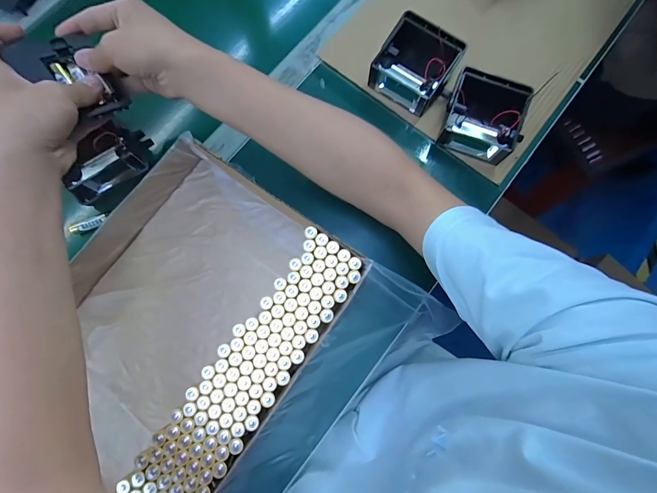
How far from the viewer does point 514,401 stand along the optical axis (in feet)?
0.740

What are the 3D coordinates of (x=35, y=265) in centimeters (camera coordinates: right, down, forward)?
(-23.2, 1.5, 26.6)

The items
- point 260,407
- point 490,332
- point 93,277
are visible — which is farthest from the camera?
point 93,277

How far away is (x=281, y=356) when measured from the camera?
1.077 feet

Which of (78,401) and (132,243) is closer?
(78,401)

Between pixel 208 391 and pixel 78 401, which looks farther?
pixel 208 391

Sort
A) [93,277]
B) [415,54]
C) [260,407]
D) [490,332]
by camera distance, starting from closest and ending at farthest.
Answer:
[490,332], [260,407], [93,277], [415,54]

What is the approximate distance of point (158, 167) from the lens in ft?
1.197

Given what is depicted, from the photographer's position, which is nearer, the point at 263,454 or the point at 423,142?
the point at 263,454

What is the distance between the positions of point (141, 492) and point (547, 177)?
114.7cm

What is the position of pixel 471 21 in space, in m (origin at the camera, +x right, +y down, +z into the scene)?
(0.200, -0.314, 0.457)

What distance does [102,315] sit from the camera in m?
0.381

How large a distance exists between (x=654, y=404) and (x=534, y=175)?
3.293 ft

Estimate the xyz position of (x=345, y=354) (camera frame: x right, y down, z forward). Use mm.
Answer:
(18, 117, 354)

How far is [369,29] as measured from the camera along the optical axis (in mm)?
461

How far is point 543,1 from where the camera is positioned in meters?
0.470

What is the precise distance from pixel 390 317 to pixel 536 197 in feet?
3.004

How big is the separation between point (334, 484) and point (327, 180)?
1.059ft

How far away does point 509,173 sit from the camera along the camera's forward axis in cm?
41.1

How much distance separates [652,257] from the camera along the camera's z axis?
114.2 centimetres

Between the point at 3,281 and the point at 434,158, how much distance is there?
442mm

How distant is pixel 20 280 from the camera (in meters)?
0.253

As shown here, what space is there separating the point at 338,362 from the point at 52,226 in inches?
11.48
